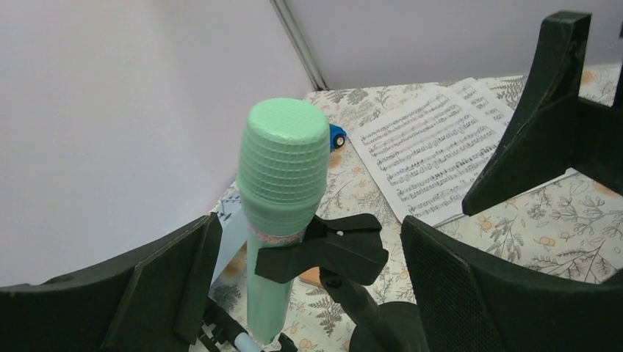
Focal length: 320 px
Input: Tell me: the surface at (x=309, y=138) or the surface at (x=125, y=125), which is nearer the camera?
Output: The surface at (x=309, y=138).
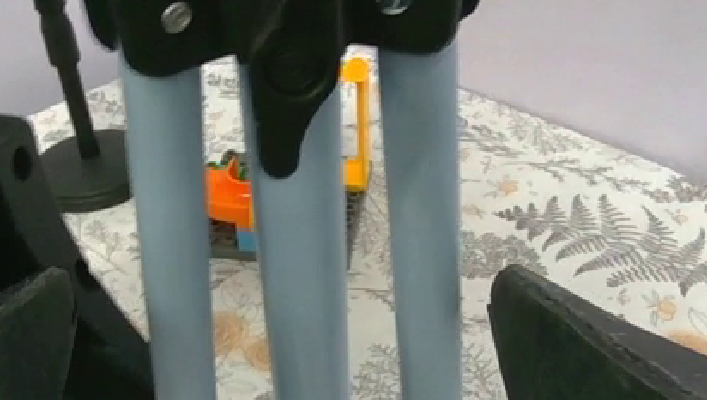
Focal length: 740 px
Input: Tell me: the surface at (x=654, y=272) or the surface at (x=580, y=105), which is nearer the camera?
Output: The surface at (x=654, y=272).
